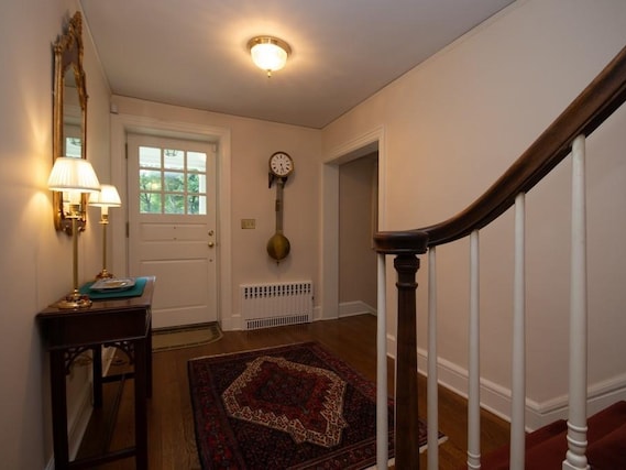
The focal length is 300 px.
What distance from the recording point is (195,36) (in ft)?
6.88

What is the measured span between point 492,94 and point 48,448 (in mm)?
2940

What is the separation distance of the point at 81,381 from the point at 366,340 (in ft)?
7.67

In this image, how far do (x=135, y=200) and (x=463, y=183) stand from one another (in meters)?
3.15

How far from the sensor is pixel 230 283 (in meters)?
3.46

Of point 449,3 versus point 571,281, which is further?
point 449,3

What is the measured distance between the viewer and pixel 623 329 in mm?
1378

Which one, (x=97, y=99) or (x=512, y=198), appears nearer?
(x=512, y=198)

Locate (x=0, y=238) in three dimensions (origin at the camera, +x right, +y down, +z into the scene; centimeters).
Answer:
(-100, 1, 100)

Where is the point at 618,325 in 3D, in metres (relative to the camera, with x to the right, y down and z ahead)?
(1.45, 0.43, 1.39)

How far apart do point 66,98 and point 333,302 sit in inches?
126

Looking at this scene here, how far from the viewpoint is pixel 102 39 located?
216cm

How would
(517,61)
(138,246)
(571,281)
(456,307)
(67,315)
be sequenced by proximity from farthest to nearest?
(138,246) > (456,307) > (517,61) > (67,315) > (571,281)

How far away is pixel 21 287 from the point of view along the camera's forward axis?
113 centimetres

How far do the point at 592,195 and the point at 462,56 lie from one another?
4.07 feet

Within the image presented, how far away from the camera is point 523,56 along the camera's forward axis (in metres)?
1.68

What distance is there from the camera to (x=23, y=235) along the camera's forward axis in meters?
1.15

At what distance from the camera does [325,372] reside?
2369 mm

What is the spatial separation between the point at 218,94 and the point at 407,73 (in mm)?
1766

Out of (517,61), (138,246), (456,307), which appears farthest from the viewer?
(138,246)

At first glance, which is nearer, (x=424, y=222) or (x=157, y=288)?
(x=424, y=222)

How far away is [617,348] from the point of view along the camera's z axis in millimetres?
1395

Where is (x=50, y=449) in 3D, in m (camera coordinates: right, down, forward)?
(-1.16, 0.95, 1.37)
